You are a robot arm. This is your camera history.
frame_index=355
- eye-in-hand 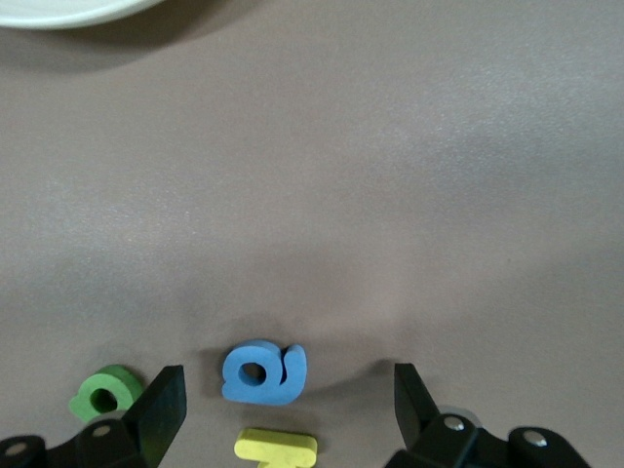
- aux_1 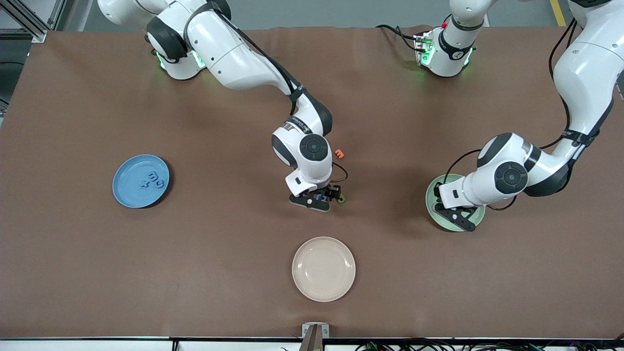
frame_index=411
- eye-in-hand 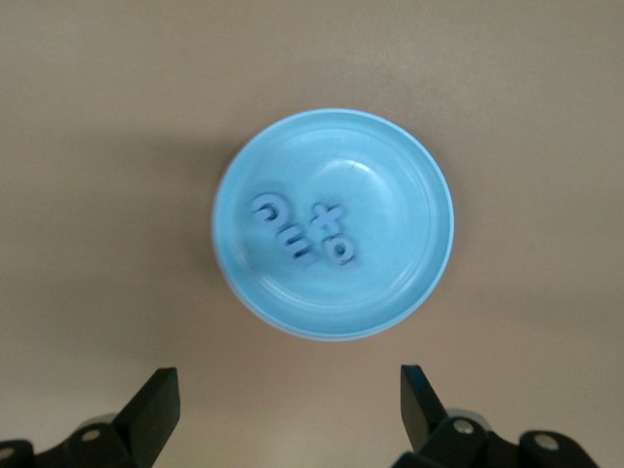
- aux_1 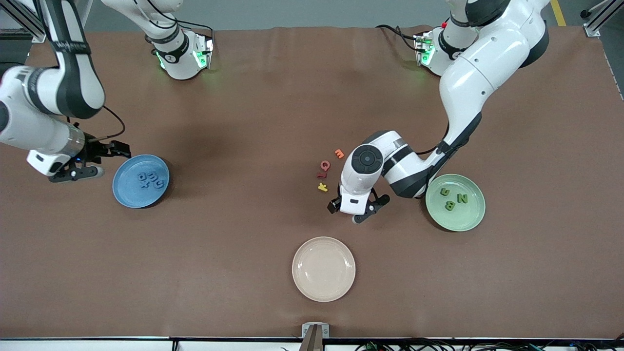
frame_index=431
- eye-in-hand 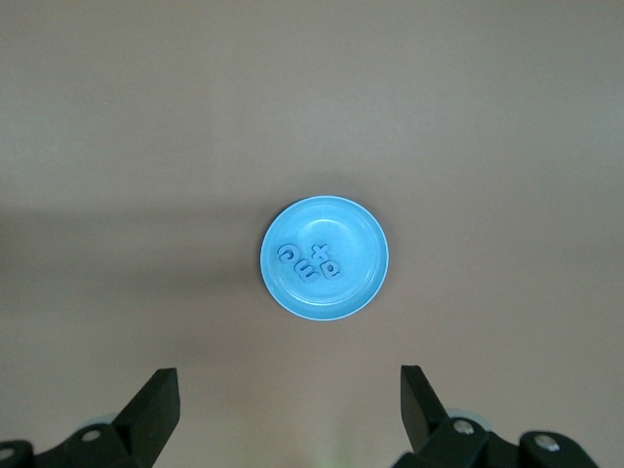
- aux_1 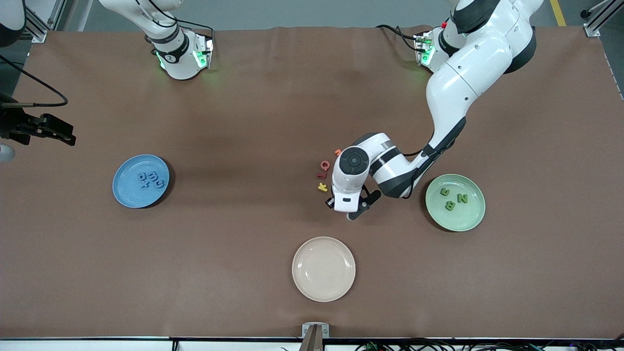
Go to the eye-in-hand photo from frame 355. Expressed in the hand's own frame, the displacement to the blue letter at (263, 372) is 1.0 cm left, 0.4 cm up and 0.8 cm back.
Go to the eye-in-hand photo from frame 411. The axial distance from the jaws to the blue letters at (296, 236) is 17.7 cm.
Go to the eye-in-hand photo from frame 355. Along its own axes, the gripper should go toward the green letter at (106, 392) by 7.9 cm left and 0.7 cm down.
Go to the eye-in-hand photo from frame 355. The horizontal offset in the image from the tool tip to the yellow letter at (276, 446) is 0.4 cm left.
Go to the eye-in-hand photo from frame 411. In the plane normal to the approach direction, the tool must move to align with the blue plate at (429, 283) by 11.1 cm right and 0.1 cm up.
